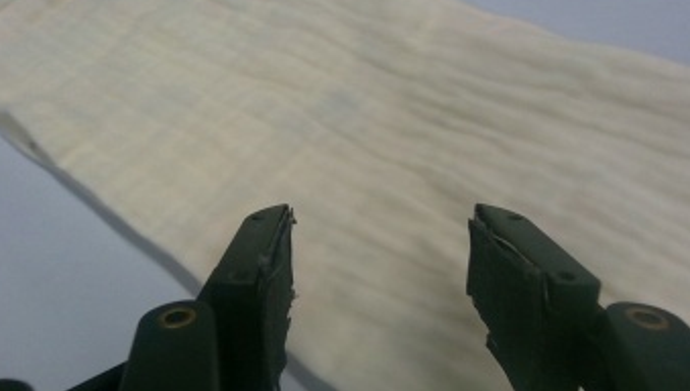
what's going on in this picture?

two dark gripper jaws are held open over a wrinkled cream cloth lying on a pale, bluish-grey surface.

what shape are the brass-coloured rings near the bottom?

they're round.

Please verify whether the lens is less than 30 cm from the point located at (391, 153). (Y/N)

Y

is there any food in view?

no, there's no food in view.

